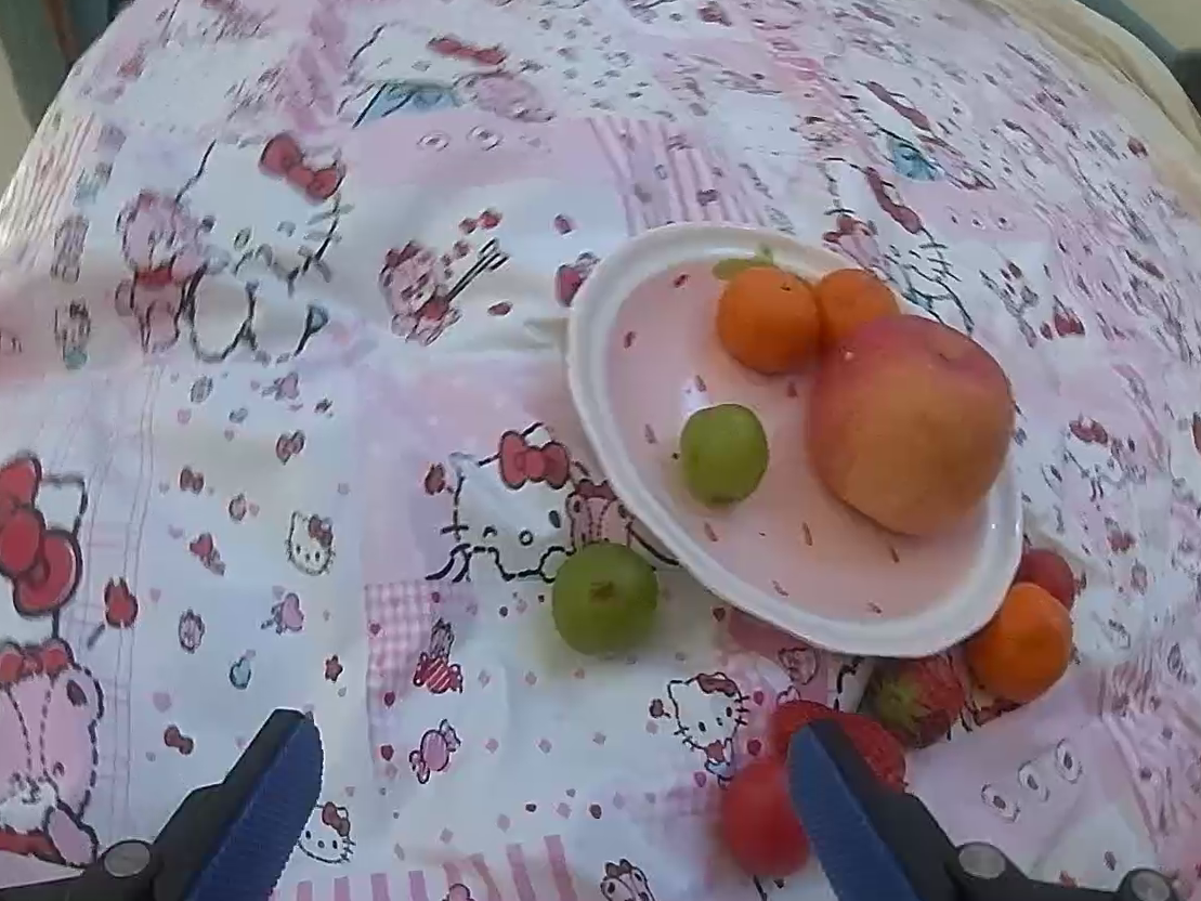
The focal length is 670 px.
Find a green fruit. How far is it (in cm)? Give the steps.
Location: (604, 588)
Endpoints: (604, 543), (604, 653)
Size in the image = 653 - 543 = 110 px
Physical size ≈ 3.2 cm
Distance = focal length × physical size / size in the image = 670 × 3.2 / 110 = 19.5 cm
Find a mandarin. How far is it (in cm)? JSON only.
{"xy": [767, 315], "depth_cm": 24.1}
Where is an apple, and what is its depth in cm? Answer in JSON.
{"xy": [912, 413], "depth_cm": 19.2}
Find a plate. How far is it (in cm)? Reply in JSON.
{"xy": [792, 555], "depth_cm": 22.7}
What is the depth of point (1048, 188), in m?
0.380
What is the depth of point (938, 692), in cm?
18.2
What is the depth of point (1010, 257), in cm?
31.9
